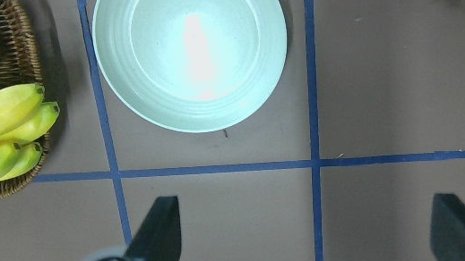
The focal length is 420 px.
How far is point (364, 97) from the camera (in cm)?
46.4
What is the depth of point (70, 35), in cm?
44.9
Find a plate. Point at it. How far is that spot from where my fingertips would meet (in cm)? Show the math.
Where the fingertips would meet: at (305, 203), depth ~ 15.9 cm
Plate: at (189, 24), depth ~ 43.7 cm
Forward = object depth - fingertip depth = 43.7 - 15.9 = 27.8 cm
Right of the fingertips ~ -10.1 cm
Down from the fingertips ~ -11.9 cm
Straight-line distance = sqrt(forward**2 + right**2 + down**2) = sqrt(27.8**2 + (-10.1)**2 + (-11.9)**2) = 31.9 cm
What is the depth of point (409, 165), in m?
0.488
